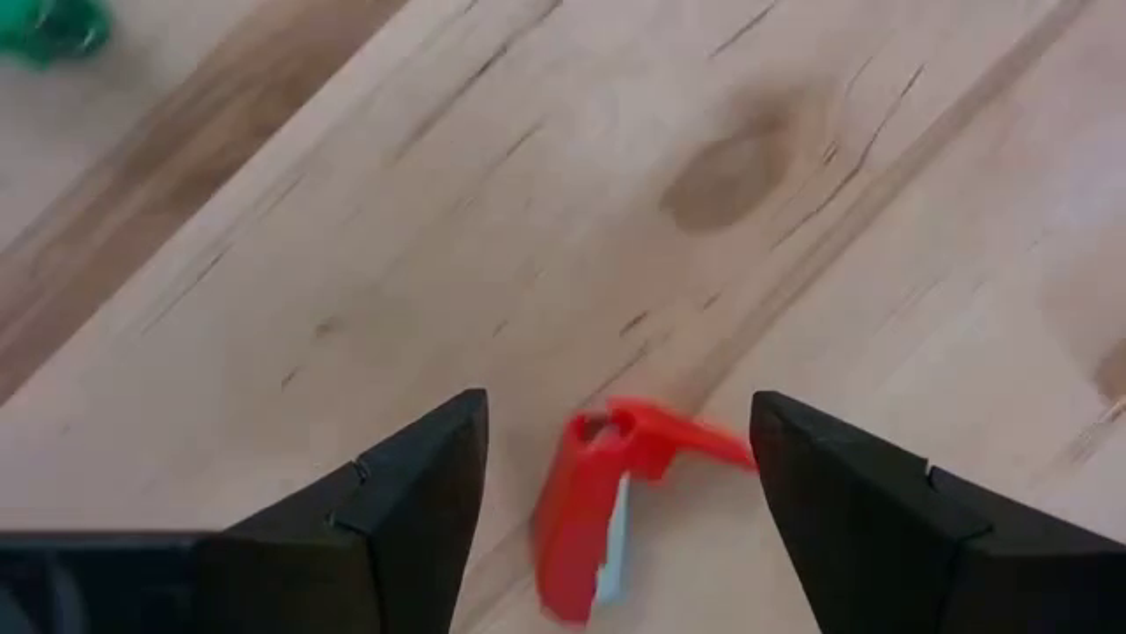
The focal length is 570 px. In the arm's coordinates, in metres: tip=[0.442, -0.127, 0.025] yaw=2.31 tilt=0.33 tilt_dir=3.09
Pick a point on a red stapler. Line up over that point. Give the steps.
Red stapler: pixel (607, 502)
Where the gripper would land: (615, 418)
Offset right in the picture ≈ -0.002 m
Offset up in the picture ≈ -0.016 m
Picture right, in the arm's axes = (cos(yaw), sin(yaw)) = (cos(2.31), sin(2.31)) = (-0.674, 0.739)
Picture up, in the arm's axes = (-sin(yaw), cos(yaw)) = (-0.739, -0.674)
Move = offset right * picture right + offset up * picture up = -0.002 * (-0.674, 0.739) + (-0.016) * (-0.739, -0.674) = (0.013, 0.009) m
Target = tip + move = (0.442, -0.127) + (0.013, 0.009) = (0.455, -0.118) m
Distance to move = sqrt(0.013^2 + 0.009^2) = 0.016 m
Already lined up (within 0.02 m)? 0.016 < 0.02, so yes
